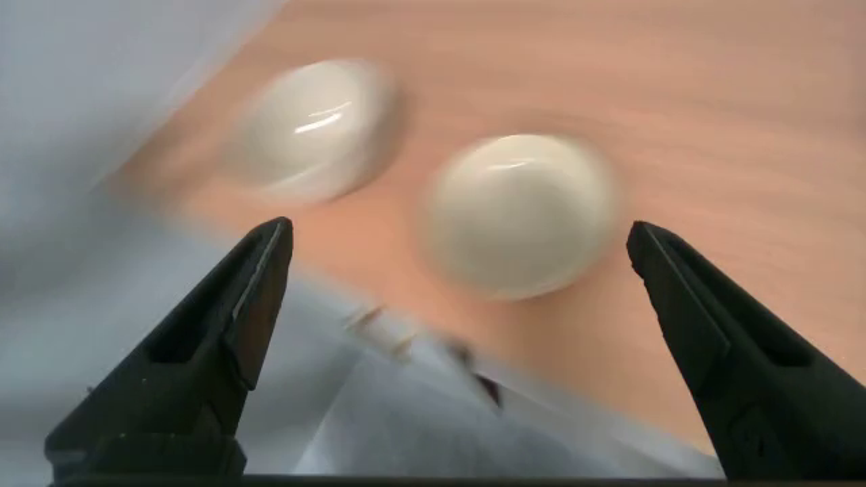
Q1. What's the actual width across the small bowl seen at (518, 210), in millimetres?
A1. 135

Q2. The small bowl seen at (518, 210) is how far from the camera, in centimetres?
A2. 32.0

